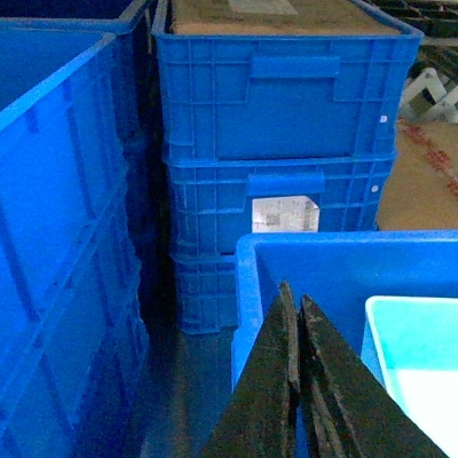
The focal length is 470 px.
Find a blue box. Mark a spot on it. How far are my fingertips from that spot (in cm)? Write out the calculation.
Where the fingertips would meet: at (293, 316), depth ≈ 10.0 cm
Blue box: at (249, 96), depth ≈ 55.5 cm
Forward = object depth - fingertip depth = 55.5 - 10.0 = 45.5 cm
Right of the fingertips ≈ -1.4 cm
Down from the fingertips ≈ -16.0 cm
Distance = √(forward² + right² + down²) = √(45.5² + (-1.4)² + (-16.0)²) = 48.3 cm
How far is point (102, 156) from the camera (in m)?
0.493
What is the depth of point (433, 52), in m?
1.118
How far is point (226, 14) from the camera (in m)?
0.612
